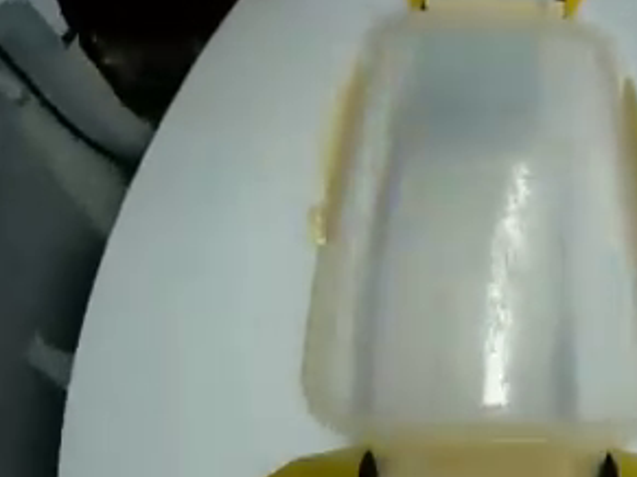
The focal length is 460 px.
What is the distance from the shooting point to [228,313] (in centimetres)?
26.6

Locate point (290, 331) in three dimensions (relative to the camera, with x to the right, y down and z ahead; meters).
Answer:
(-0.017, 0.050, 0.253)

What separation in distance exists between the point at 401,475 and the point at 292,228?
184 mm

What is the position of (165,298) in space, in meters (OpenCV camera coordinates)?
(-0.099, 0.036, 0.281)

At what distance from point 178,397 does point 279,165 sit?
0.158 meters

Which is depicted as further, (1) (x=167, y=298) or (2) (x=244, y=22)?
(2) (x=244, y=22)

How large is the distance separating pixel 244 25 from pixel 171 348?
28.8 centimetres

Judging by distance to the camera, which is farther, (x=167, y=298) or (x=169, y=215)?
(x=169, y=215)

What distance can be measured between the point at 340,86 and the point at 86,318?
243mm

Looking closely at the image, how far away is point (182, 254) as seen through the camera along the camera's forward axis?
29.3cm

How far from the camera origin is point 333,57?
34.9cm

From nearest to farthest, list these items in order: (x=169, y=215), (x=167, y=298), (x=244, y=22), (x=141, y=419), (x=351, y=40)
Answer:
1. (x=141, y=419)
2. (x=167, y=298)
3. (x=169, y=215)
4. (x=351, y=40)
5. (x=244, y=22)

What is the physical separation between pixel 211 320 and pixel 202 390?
41 millimetres

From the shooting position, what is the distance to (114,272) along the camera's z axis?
0.984 ft

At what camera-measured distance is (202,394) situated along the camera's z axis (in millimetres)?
248

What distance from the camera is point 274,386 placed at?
0.791ft

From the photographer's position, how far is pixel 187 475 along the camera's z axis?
22.9 centimetres

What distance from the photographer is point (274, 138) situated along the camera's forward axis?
12.60 inches

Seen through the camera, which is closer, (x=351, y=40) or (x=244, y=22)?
(x=351, y=40)

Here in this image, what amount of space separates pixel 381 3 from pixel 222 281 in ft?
0.899

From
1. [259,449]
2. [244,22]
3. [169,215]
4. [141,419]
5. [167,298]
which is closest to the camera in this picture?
[259,449]

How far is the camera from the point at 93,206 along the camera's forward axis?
0.326 m

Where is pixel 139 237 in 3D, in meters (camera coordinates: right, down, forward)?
(-0.128, -0.001, 0.308)
